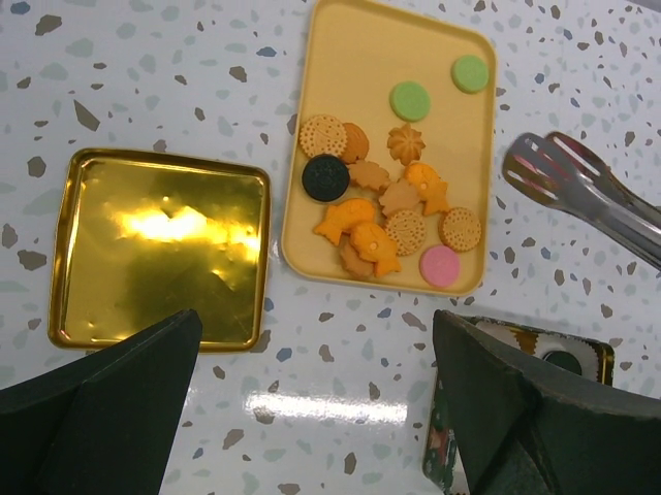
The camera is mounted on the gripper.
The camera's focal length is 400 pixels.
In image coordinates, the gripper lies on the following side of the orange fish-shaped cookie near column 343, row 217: left.
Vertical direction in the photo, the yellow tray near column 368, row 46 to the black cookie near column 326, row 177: down.
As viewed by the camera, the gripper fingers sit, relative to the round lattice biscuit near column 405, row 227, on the left.
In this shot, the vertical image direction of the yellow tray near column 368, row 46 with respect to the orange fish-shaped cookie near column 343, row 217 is up.
